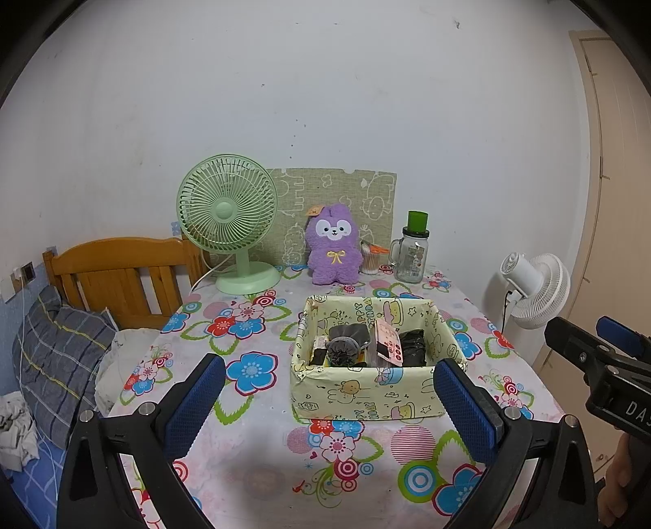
(1) Which way must the camera pan, left or right, for the green desk fan to leave the frame without ever passing the middle?
Solution: Right
(2) If you cut the picture in two and binned the half with the green desk fan, which half, left or right, did you bin?
Solution: Left
